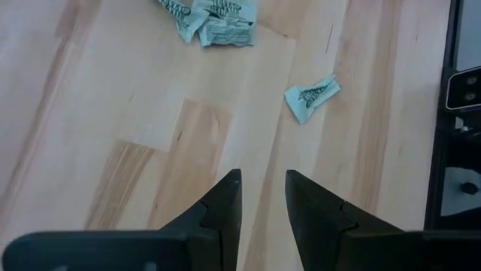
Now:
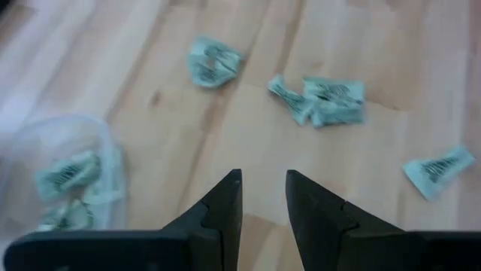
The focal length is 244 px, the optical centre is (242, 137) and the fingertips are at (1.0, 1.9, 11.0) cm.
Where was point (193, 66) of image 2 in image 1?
out of view
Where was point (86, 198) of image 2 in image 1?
out of view
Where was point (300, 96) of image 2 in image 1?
[187, 8]
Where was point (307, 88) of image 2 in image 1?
[196, 0]
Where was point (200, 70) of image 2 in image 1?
out of view
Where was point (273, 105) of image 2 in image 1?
[156, 15]
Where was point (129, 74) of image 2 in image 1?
out of view
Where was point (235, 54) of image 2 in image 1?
out of view
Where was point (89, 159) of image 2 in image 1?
out of view
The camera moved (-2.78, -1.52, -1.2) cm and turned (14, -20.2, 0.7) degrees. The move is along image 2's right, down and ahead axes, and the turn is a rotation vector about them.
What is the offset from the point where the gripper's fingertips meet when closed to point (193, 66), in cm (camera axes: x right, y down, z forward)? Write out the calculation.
Same point in image 1: out of view, so can't triangulate
Estimated depth ≈ 26.1 cm
Right of the camera = (x − centre x) × depth ÷ focal length = (193 − 242) × 26.1 ÷ 244 = -5.2 cm
Down from the camera = (y − centre y) × depth ÷ focal length = (66 − 137) × 26.1 ÷ 244 = -7.6 cm
From the fingertips = (right, down, depth) − fingertips = (-5.2, -7.6, 26.1) − (1.0, 1.9, 11.0) = (-6.2, -9.5, 15.1) cm
If I closed now, would that point be between the fingertips? no
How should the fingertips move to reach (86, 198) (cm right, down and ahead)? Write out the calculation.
Same point in image 1: out of view, so can't triangulate
Estimated depth ≈ 21.6 cm
Right of the camera ≈ -14.0 cm
Down from the camera ≈ 5.4 cm
From the fingertips = (right, down, depth) − fingertips = (-14.0, 5.4, 21.6) − (1.0, 1.9, 11.0) = (-15.0, 3.5, 10.6) cm
If I closed now, would that point be between the fingertips? no
